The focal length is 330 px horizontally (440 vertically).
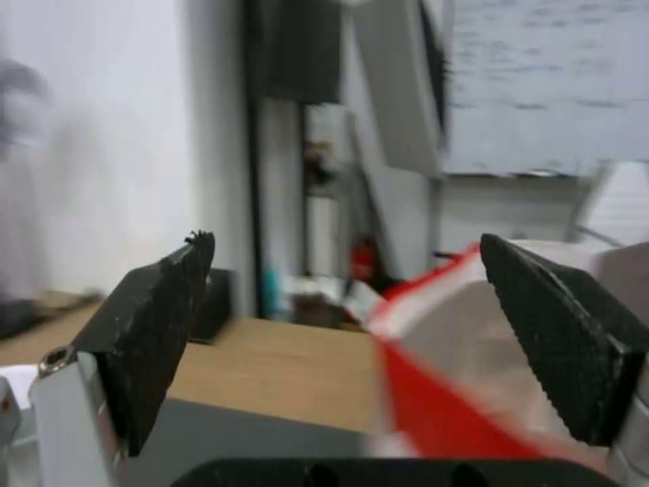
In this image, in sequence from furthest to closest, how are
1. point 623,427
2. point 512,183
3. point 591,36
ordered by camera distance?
point 512,183 > point 591,36 > point 623,427

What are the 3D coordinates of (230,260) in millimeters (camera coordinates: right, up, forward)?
(-286, -42, 983)

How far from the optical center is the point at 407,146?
1.74 m

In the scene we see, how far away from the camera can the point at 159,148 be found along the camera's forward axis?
79.0 cm

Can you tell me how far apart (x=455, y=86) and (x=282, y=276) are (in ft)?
6.13

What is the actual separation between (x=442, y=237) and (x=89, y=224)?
2574 millimetres

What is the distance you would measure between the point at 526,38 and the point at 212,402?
2.65 m

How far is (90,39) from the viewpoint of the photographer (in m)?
0.77

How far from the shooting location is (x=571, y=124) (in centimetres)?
235.1

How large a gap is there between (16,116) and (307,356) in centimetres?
71.7

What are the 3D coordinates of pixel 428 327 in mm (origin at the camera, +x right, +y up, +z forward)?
(88, -55, 283)

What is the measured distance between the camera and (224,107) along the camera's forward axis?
889 millimetres

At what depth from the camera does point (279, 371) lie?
0.66 metres

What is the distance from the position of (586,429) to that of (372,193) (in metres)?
2.69

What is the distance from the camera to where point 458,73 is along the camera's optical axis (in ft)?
7.92

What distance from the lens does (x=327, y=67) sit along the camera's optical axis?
118.4cm

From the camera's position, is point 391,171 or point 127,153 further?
point 391,171

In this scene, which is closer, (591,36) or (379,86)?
(379,86)

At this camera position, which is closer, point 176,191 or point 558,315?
point 558,315

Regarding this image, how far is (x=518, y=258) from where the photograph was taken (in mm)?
104

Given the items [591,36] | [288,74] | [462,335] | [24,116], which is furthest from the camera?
[591,36]

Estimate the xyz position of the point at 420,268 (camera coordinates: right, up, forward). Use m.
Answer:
(0.837, -0.184, 2.946)

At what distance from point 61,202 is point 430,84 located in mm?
1405
